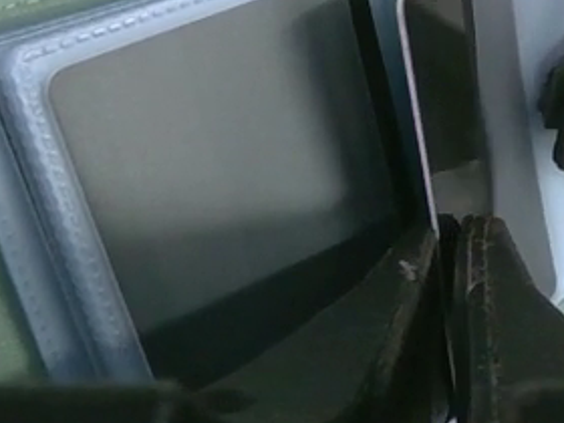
The distance from the camera to point (176, 254) comes out to 5.1 inches.
The distance from the camera to point (323, 83) comes out to 5.5 inches.
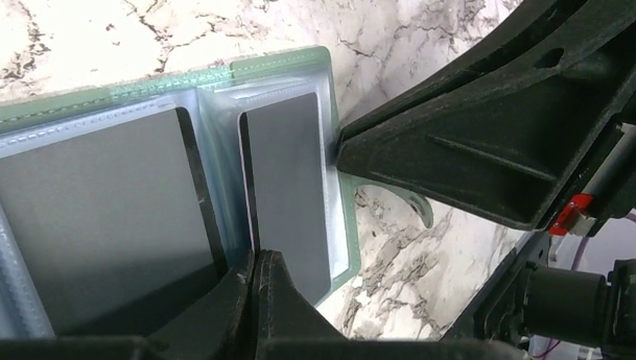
The distance from the camera to point (28, 324) comes out to 3.8 inches.
The distance from the camera to point (225, 244) comes out to 5.6 inches.
